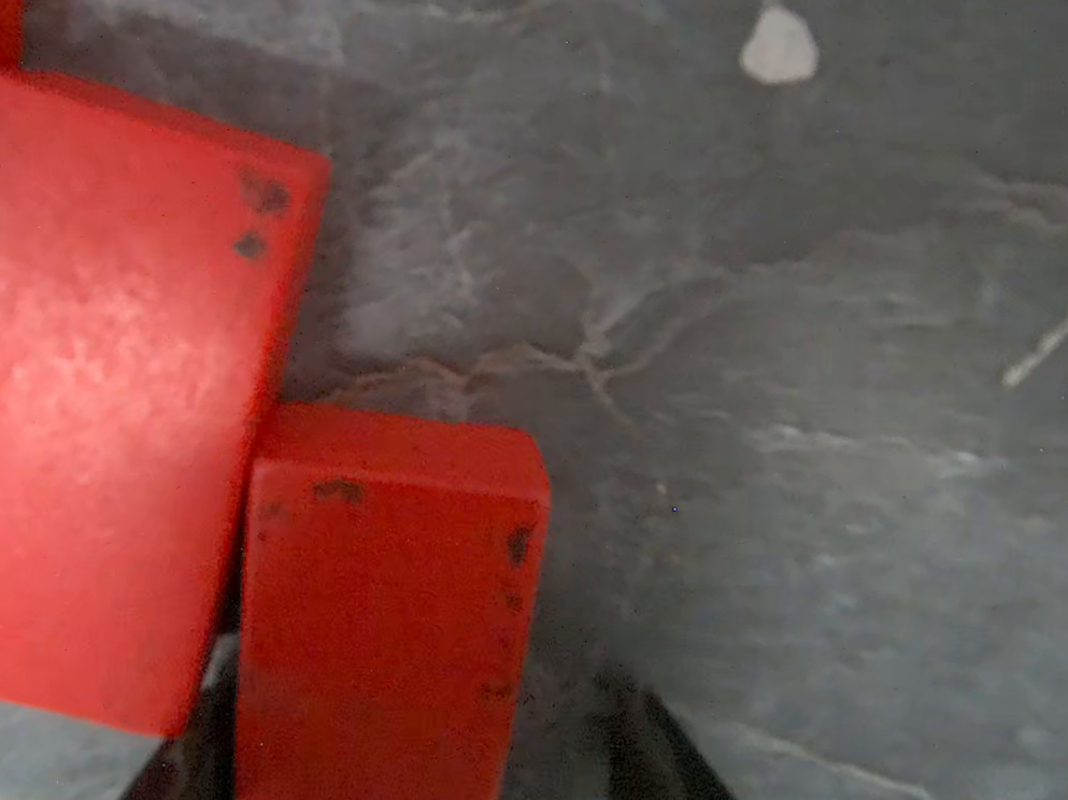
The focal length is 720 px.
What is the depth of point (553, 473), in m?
0.087
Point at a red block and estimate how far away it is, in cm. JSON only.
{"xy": [378, 666], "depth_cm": 7.4}
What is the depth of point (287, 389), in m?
0.083
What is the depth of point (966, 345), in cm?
8.3
